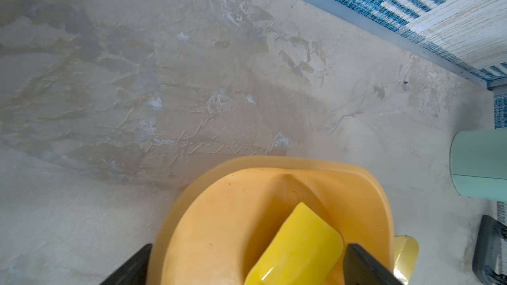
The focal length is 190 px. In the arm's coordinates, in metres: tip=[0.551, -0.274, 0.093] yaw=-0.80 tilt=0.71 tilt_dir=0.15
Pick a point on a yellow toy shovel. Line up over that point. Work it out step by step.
Yellow toy shovel: pixel (284, 280)
Where the gripper would land: (218, 220)
Gap right in the image ≈ 0.051 m
Gap up in the image ≈ -0.048 m
Image right, in the arm's axes = (cos(yaw), sin(yaw)) = (cos(-0.80), sin(-0.80)) = (0.697, -0.717)
Image up, in the arm's axes = (-sin(yaw), cos(yaw)) = (0.717, 0.697)
Move = gap right × image right + gap up × image up = 0.051 × (0.697, -0.717) + (-0.048) × (0.717, 0.697) = (0.001, -0.070) m
New position = tip + move = (0.551, -0.274) + (0.001, -0.070) = (0.552, -0.344) m
Length of the move = √(0.001² + (-0.070)²) = 0.070 m
Lined up before the move (within 0.02 m)? 0.070 ≥ 0.02, so no
